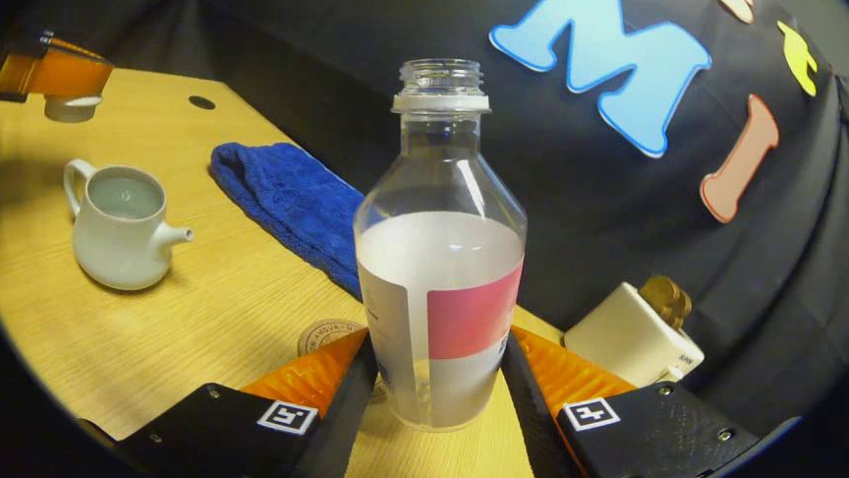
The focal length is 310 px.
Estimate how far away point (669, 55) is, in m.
0.356
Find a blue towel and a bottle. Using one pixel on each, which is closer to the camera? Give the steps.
Blue towel: pixel (292, 195), depth ≈ 35.2 cm
Bottle: pixel (440, 216), depth ≈ 8.2 cm
Comparison: 8.2 < 35.2
Answer: bottle
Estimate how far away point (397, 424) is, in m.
0.181
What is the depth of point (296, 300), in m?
0.255
